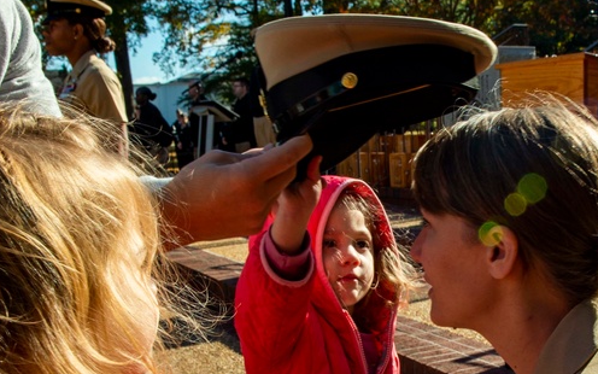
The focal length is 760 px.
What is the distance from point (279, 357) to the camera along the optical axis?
8.23 feet

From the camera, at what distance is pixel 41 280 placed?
3.52 ft

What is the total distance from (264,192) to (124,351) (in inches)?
24.2

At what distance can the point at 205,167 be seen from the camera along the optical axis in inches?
69.4

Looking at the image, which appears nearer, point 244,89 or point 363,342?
point 363,342

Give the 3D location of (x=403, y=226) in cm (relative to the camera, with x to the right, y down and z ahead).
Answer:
(111, 42, 804)

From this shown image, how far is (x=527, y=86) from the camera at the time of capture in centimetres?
566

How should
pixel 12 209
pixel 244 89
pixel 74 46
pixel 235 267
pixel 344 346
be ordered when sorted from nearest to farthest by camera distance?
pixel 12 209 < pixel 344 346 < pixel 74 46 < pixel 235 267 < pixel 244 89

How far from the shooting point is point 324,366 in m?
2.58

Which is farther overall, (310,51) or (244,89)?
(244,89)

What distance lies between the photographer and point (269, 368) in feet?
8.36

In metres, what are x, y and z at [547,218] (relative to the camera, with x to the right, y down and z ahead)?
(0.53, 0.07, 1.60)

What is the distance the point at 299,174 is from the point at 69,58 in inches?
157

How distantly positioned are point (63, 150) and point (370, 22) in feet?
2.37

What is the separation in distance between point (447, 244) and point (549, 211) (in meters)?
0.26

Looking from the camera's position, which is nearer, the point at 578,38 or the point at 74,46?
the point at 74,46

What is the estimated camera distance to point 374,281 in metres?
3.08

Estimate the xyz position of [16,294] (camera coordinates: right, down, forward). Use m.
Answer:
(-0.39, 0.15, 1.07)

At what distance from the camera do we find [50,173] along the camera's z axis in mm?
1187

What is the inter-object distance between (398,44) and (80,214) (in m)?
0.81

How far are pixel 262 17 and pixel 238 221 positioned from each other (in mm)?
18031

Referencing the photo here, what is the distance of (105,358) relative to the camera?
3.79 ft

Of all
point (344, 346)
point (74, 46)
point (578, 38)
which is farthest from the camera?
point (578, 38)
